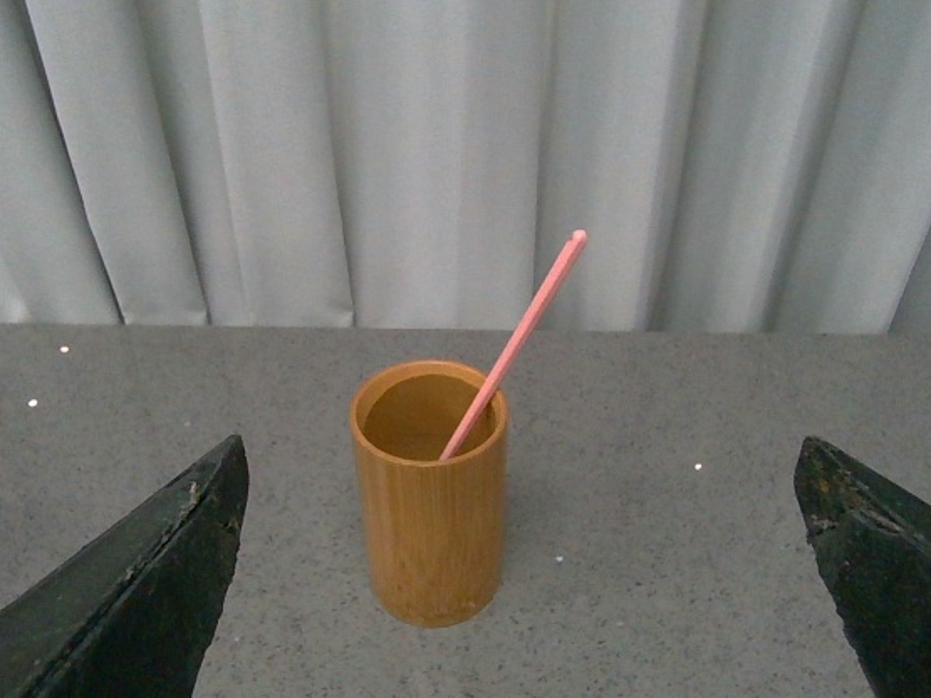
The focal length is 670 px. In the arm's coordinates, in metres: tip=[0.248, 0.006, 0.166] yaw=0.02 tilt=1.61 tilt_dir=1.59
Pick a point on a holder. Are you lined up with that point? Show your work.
Holder: pixel (431, 517)
Where the gripper would land, going straight down: below the image
Gap right in the image ≈ -0.024 m
Gap up in the image ≈ 0.166 m
Image right, in the arm's axes = (cos(yaw), sin(yaw)) = (cos(0.02), sin(0.02)) = (1.000, 0.020)
Image up, in the arm's axes = (-sin(yaw), cos(yaw)) = (-0.020, 1.000)
Move = gap right · image right + gap up · image up = -0.024 · (1.000, 0.020) + 0.166 · (-0.020, 1.000) = (-0.027, 0.166) m
New position = tip + move = (0.248, 0.006) + (-0.027, 0.166) = (0.221, 0.172) m
Length of the move = √((-0.027)² + 0.166²) = 0.168 m
Lined up (within 0.02 m)? 0.168 ≥ 0.02, so no
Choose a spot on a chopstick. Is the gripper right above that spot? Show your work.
Chopstick: pixel (514, 346)
Where the gripper would land, going straight down: below the image
Gap right in the image ≈ 0.020 m
Gap up in the image ≈ 0.215 m
Image right, in the arm's axes = (cos(yaw), sin(yaw)) = (cos(0.02), sin(0.02)) = (1.000, 0.020)
Image up, in the arm's axes = (-sin(yaw), cos(yaw)) = (-0.020, 1.000)
Move = gap right · image right + gap up · image up = 0.020 · (1.000, 0.020) + 0.215 · (-0.020, 1.000) = (0.016, 0.215) m
New position = tip + move = (0.248, 0.006) + (0.016, 0.215) = (0.264, 0.221) m
Length of the move = √(0.016² + 0.215²) = 0.216 m
Lined up (within 0.02 m)? 0.216 ≥ 0.02, so no
